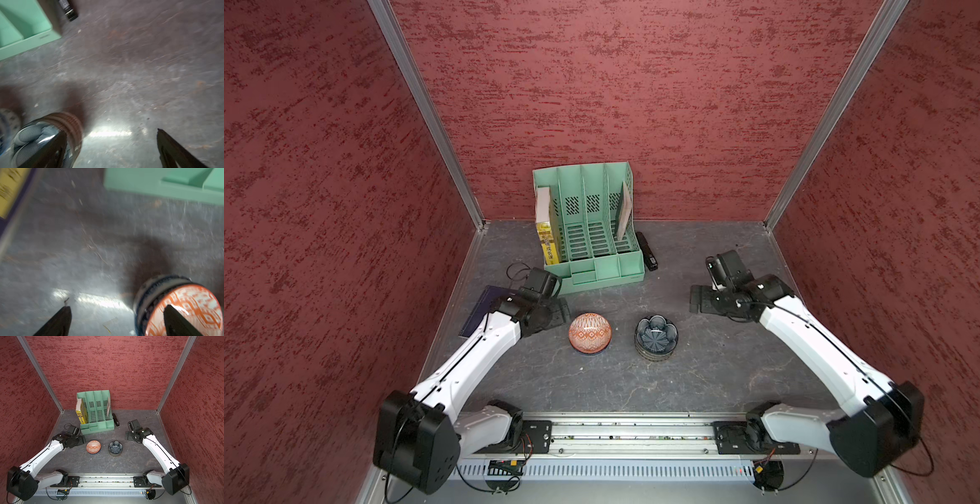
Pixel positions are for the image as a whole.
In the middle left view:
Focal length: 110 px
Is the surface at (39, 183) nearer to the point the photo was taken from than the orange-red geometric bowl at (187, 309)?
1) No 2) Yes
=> 1
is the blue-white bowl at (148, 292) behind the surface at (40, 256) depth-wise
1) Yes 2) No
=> 2
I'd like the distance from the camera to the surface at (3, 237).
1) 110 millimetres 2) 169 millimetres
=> 2
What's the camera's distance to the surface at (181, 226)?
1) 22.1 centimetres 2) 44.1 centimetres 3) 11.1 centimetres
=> 1
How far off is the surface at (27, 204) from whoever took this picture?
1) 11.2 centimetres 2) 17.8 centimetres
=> 2
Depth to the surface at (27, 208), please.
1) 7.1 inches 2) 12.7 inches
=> 1
